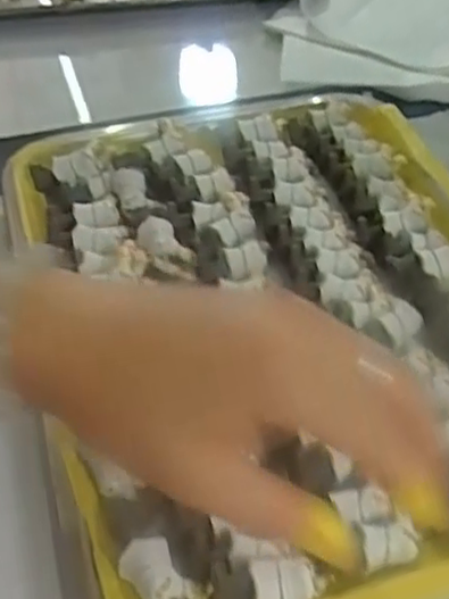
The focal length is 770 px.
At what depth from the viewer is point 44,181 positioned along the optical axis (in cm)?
47.9

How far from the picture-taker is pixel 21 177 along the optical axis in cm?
48.9

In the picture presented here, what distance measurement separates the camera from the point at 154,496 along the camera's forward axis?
33.0 centimetres

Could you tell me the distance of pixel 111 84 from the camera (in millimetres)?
685

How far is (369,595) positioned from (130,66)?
509 millimetres

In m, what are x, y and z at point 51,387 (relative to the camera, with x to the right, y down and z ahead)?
(-0.050, 0.026, 0.232)

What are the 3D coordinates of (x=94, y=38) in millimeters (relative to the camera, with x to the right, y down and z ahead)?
(-101, -207, 633)

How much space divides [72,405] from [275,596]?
0.389 ft

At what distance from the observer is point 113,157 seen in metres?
0.47

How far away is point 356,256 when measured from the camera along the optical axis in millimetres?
429

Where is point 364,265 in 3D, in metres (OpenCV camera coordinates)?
(0.079, -0.019, 0.428)

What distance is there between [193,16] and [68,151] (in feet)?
0.66

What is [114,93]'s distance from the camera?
69.4cm

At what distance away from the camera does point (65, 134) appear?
0.52 metres

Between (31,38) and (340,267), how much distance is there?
367mm

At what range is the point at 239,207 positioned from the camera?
1.487 ft
